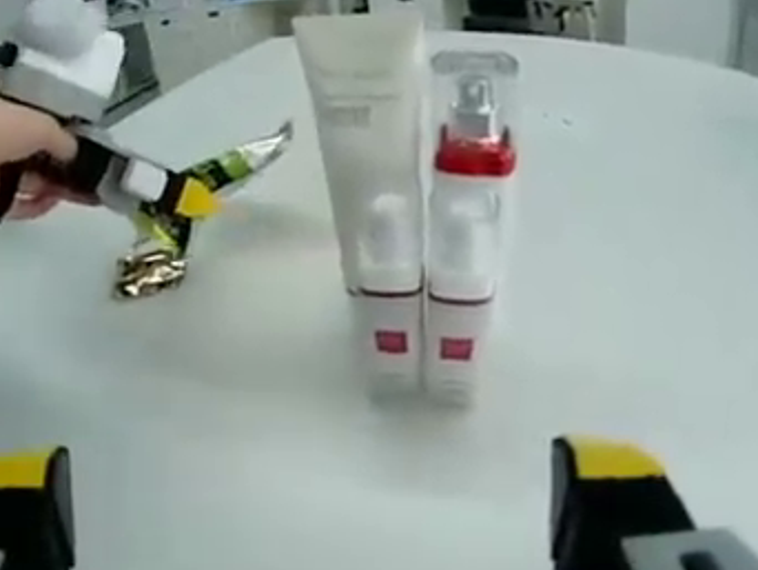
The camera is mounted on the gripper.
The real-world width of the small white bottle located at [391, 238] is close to 0.028 meters.
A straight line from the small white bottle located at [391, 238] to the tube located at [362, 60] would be 0.079 meters long.
